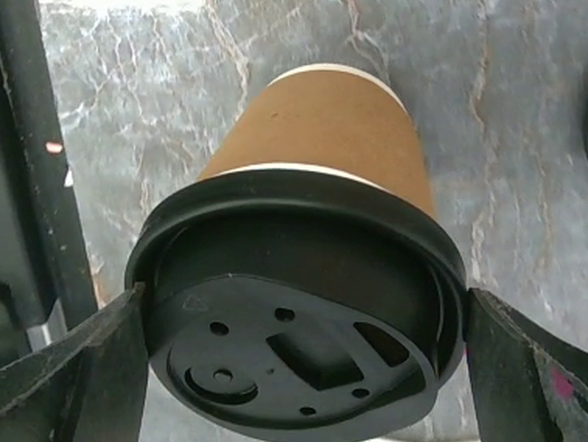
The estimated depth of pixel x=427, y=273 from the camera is 137 millimeters.
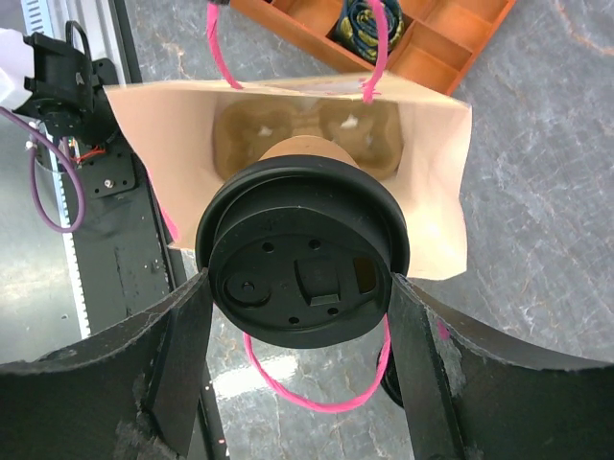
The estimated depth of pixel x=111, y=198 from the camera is 510 millimeters.
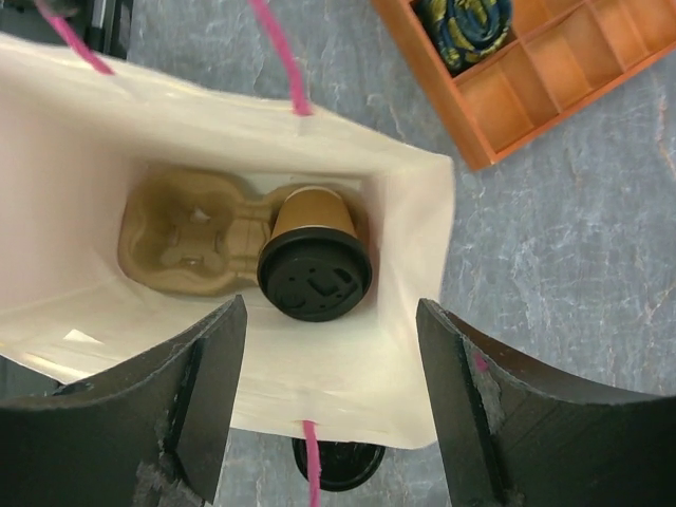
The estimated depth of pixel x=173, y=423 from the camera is 85 millimeters.
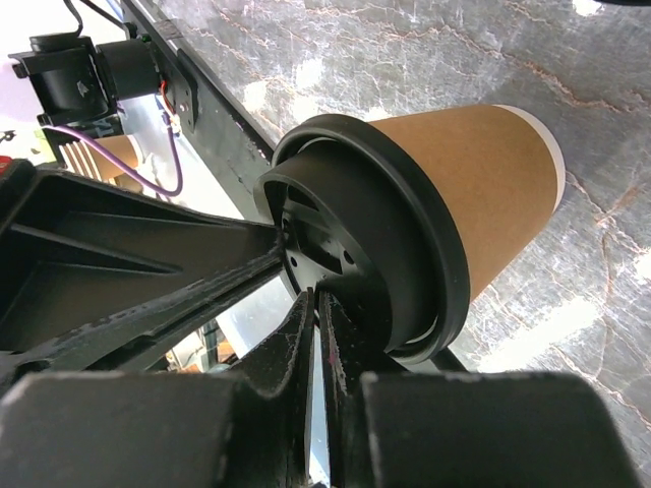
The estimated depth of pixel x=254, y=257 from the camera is 132 millimeters.
